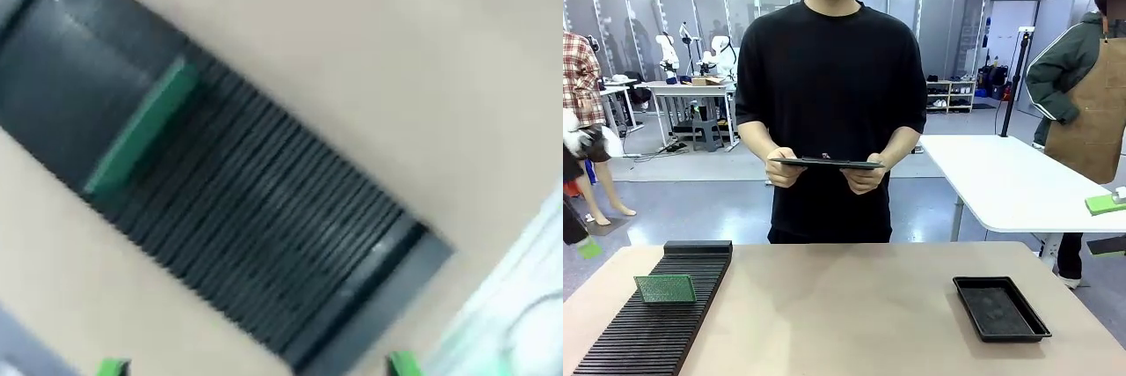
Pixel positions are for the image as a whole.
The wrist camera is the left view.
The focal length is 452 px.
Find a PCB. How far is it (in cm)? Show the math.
Pixel: (139, 132)
Edges: (93, 195), (191, 63)
Size in pixels = sqrt((191 - 93)^2 + (195 - 63)^2) = 164 px
Real size ≈ 12.8 cm
Depth = focal length * real size / size in pixels = 452 * 12.8 / 164 = 35.3 cm
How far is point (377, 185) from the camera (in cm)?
36.8
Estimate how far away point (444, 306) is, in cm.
40.0
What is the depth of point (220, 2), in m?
0.379
